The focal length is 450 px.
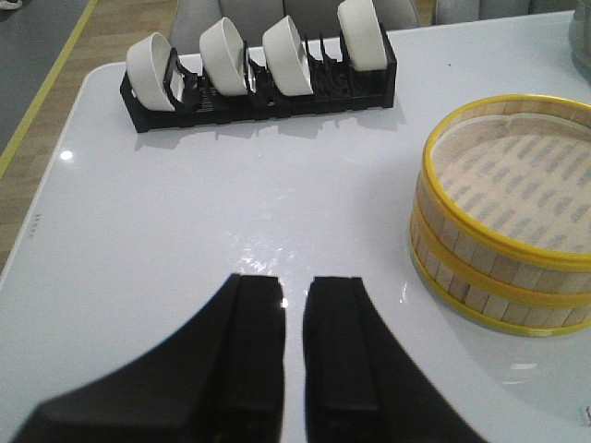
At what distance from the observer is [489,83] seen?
0.721 metres

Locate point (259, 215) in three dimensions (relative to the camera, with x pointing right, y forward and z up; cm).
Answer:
(-4.6, 57.6, -1.8)

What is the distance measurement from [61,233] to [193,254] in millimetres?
183

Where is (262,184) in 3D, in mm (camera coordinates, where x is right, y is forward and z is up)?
(-46, 614, 23)

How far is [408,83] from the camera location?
739mm

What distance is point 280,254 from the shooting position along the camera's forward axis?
1.749 ft

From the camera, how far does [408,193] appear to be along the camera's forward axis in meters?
0.581

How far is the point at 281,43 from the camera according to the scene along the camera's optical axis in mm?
635

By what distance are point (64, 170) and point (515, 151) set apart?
0.600 metres

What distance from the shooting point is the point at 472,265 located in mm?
408

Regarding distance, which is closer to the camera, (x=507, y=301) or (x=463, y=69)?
(x=507, y=301)

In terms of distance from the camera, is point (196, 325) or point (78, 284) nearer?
point (196, 325)

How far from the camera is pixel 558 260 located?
1.160ft

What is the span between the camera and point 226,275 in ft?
1.701

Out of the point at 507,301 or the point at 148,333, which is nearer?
the point at 507,301

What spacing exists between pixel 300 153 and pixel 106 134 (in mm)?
313

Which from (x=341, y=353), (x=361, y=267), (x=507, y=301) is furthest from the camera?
(x=361, y=267)

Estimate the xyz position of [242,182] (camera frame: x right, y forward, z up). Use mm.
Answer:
(-74, 619, 26)

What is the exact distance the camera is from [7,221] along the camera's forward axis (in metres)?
1.680

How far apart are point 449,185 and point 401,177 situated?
141 millimetres

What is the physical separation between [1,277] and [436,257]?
502mm

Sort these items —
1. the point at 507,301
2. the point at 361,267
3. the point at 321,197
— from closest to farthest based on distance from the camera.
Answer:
the point at 507,301
the point at 361,267
the point at 321,197

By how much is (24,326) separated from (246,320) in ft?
1.665
